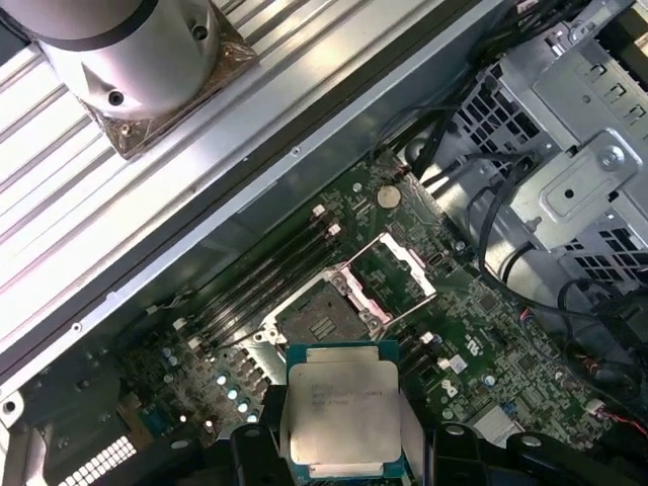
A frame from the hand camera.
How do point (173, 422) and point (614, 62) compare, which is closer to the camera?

point (614, 62)

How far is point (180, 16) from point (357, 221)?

22.1cm

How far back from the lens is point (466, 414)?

33.2cm

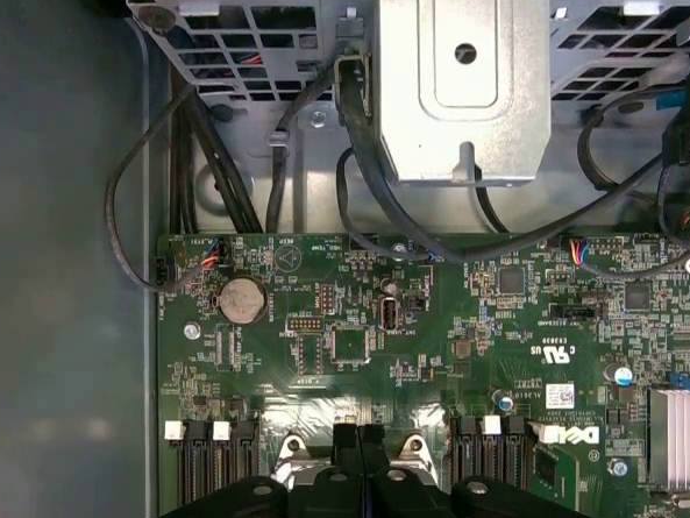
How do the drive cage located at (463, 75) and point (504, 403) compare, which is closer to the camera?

the drive cage located at (463, 75)

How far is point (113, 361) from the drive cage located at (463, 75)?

15.8cm

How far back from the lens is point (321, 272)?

21.1cm

